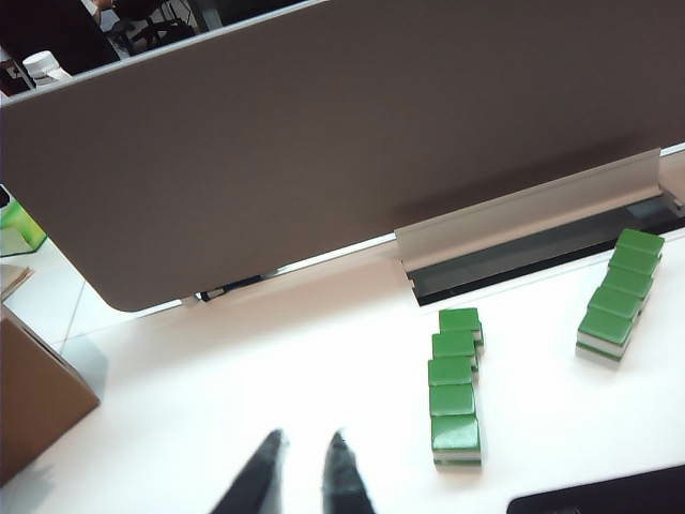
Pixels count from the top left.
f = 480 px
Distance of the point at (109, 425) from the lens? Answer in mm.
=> 611
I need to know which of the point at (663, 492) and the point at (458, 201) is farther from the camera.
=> point at (458, 201)
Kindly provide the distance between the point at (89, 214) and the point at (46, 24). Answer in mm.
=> 1448
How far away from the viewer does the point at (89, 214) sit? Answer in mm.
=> 601
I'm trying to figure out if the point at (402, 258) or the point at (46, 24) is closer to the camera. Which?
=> point at (402, 258)
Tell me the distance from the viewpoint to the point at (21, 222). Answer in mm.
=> 952
